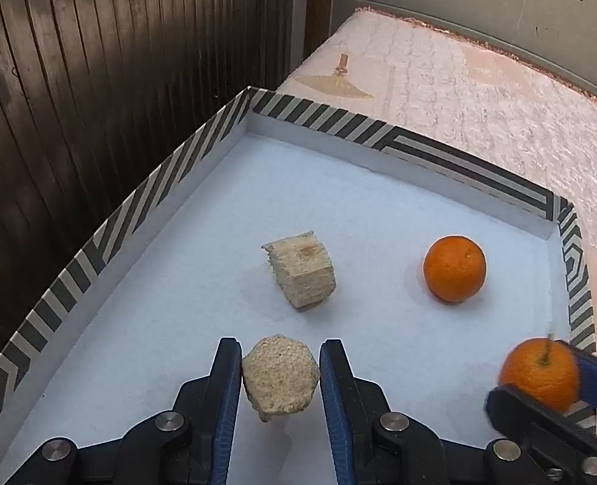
i need the depth for the shallow rectangular tray at (87, 254)
Report lengths in mm.
141mm
Could you estimate how far pixel (232, 321) is from the camera in mm?
161mm
What's the depth to pixel (5, 304) in mm?
236mm
I'd like the distance from the camera to pixel (99, 129). Report lengths in mm.
299mm
Please estimate how far pixel (232, 321) lies from the shallow rectangular tray at (87, 254). Report lengths in mm.
70mm
Now determine: pixel (548, 240) or pixel (415, 99), which is farther from the camera?
Pixel (415, 99)
Give the depth of pixel (39, 146) relative to the camera. Report lengths in mm.
235mm
What's the depth of pixel (59, 251) in this frame in mm?
291mm
